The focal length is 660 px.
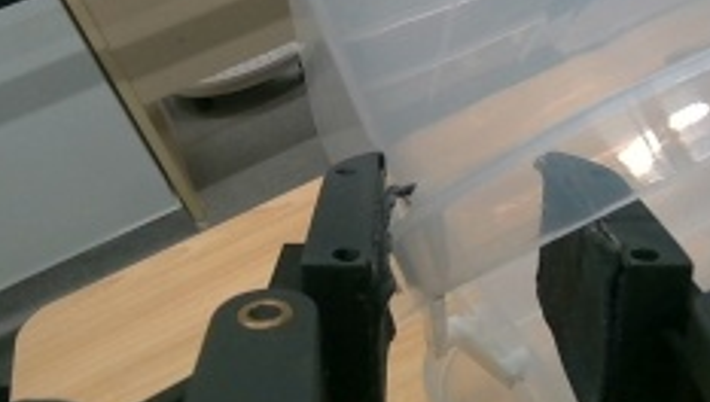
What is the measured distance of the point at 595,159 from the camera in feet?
0.296

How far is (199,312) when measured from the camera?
45.1cm

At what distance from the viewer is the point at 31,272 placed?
148.9 centimetres

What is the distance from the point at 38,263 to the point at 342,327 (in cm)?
156.7

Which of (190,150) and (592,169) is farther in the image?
(190,150)

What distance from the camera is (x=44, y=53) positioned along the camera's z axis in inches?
50.32

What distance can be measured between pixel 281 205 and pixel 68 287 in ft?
3.879

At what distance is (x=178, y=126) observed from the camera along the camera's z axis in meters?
2.016

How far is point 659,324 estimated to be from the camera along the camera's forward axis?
79mm

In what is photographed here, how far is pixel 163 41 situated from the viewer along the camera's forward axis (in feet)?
4.522

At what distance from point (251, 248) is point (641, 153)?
41.4 cm

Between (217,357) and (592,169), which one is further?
(592,169)

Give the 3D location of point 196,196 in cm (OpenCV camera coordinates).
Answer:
(-37.0, -1.2, 158.3)

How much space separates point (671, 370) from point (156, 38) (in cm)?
141.4

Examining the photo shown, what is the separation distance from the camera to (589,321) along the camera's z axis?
0.287 feet

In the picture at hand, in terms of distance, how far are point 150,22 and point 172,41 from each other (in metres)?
0.056

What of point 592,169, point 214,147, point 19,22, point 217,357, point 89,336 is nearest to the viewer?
point 217,357

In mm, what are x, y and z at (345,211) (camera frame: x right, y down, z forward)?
(-1, 1, 90)

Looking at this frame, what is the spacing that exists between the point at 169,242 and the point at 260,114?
0.534m

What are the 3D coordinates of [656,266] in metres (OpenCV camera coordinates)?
(0.036, 0.008, 0.077)

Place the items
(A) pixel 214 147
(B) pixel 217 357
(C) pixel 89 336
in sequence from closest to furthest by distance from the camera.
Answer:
(B) pixel 217 357, (C) pixel 89 336, (A) pixel 214 147

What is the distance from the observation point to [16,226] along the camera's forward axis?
142.7 cm
